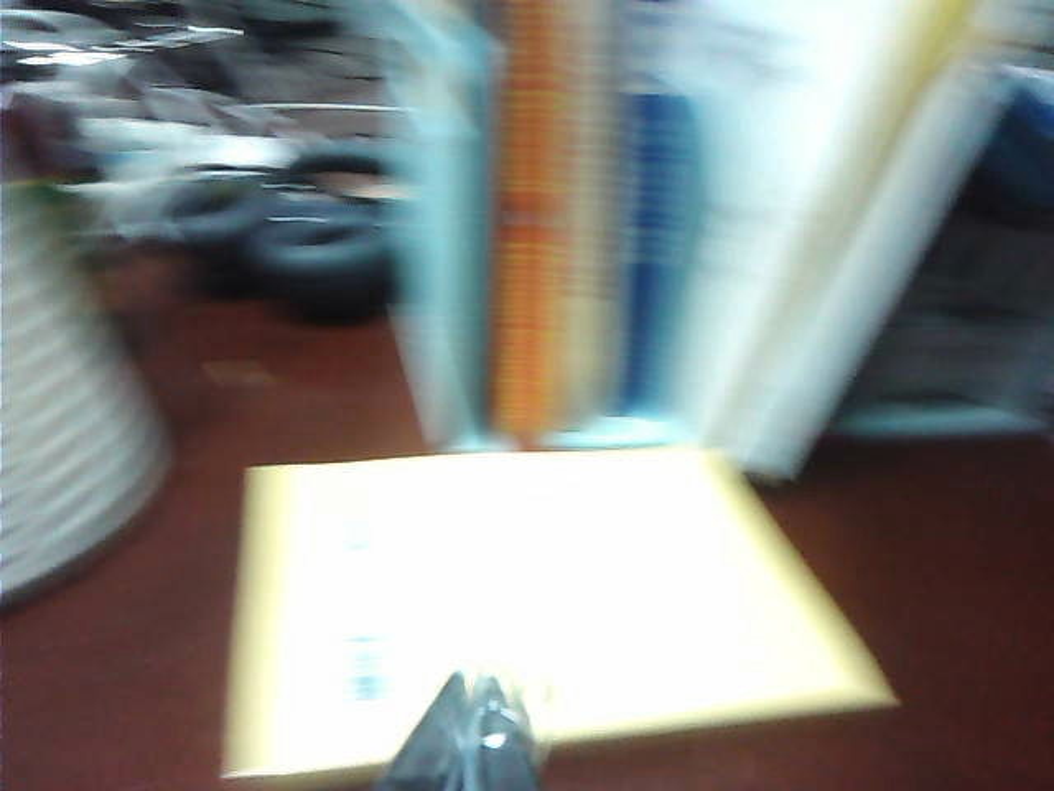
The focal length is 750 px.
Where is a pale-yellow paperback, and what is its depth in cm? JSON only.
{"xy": [527, 612], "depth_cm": 25.5}
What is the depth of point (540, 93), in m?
0.273
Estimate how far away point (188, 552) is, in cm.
27.5
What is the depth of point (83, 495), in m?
0.275
